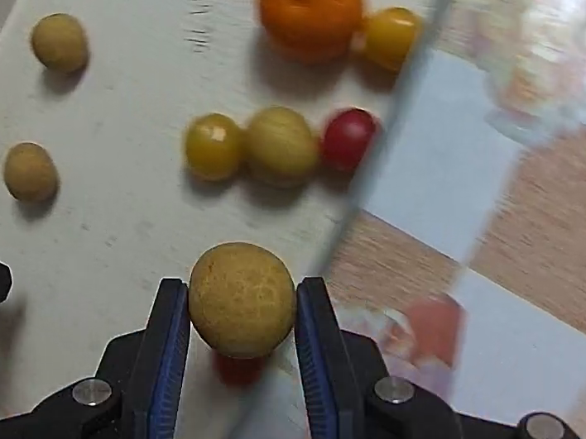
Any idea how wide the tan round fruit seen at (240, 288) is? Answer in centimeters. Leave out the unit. 2.5
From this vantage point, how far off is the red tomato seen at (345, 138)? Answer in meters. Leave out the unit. 0.164
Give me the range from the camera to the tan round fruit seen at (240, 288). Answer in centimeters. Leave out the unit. 11.1
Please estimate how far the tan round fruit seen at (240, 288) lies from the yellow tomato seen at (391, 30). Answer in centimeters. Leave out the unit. 10.2
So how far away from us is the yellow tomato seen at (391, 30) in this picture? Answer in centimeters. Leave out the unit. 16.2
